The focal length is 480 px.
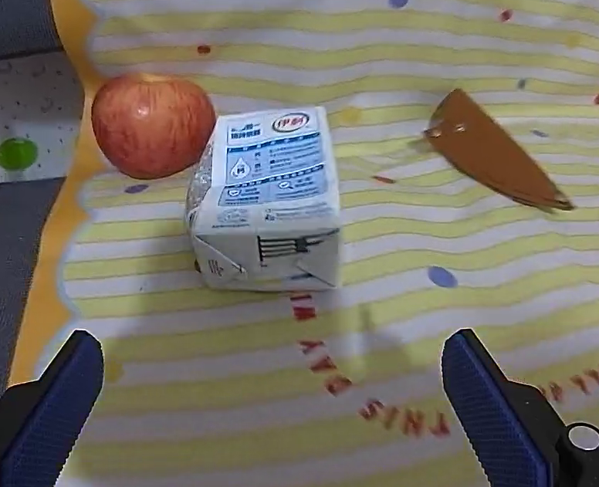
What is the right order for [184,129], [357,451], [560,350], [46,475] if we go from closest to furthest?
[46,475] < [357,451] < [560,350] < [184,129]

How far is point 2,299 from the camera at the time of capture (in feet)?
0.71

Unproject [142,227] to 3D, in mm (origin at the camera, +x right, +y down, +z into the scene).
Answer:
(-89, -9, 260)

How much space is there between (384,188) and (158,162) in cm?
14.1

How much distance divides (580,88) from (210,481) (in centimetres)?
45.6

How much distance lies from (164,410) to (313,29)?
9.65 inches

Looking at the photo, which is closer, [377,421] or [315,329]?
[377,421]

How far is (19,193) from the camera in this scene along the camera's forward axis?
28.1cm

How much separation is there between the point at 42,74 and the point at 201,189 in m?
0.30

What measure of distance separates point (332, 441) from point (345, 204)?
0.461ft

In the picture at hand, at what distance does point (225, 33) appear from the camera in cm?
28.7

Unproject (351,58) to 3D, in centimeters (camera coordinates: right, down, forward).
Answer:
(3.8, -12.9, 31.5)

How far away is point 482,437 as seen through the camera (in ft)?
0.29

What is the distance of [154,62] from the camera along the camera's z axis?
11.67 inches

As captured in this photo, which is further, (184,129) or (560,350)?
(184,129)

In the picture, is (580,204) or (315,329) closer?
(315,329)

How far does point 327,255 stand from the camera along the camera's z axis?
0.689 feet

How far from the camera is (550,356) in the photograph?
195mm

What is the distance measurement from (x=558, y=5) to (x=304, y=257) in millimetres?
314

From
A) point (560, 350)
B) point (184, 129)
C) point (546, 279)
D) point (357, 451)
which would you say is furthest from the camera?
point (184, 129)

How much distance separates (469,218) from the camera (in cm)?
27.1

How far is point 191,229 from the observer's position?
0.20 meters

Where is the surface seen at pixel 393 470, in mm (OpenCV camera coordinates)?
(36, 85, 162)
